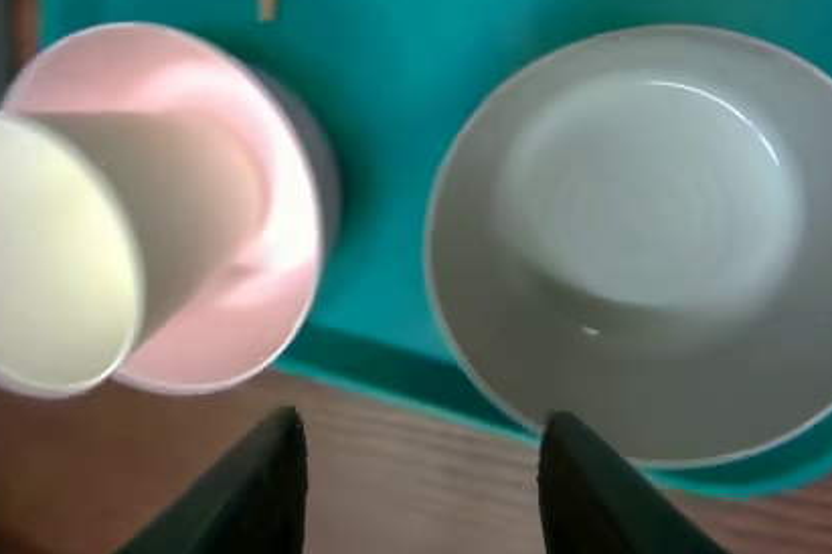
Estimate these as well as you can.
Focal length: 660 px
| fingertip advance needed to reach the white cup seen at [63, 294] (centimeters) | 8.2 |
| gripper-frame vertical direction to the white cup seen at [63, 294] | down |
